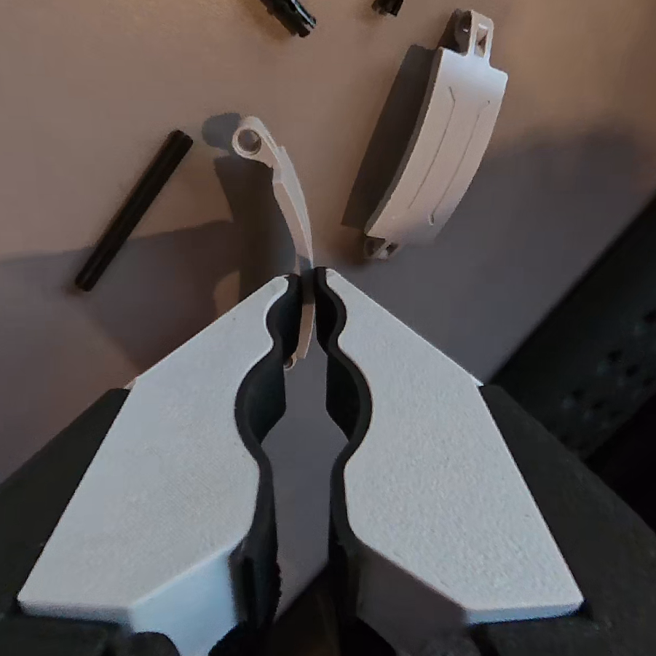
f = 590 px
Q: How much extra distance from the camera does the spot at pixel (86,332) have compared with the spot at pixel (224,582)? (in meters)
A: Approximately 0.088 m.
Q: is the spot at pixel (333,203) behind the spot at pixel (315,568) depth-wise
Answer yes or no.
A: No.
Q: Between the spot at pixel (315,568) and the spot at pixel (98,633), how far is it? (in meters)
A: It's about 0.246 m.
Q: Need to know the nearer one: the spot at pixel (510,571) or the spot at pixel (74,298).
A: The spot at pixel (510,571) is closest.
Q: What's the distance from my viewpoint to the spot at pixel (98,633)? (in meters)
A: The depth is 0.061 m.
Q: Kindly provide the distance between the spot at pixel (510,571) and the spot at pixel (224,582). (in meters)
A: I'd say 0.033 m.
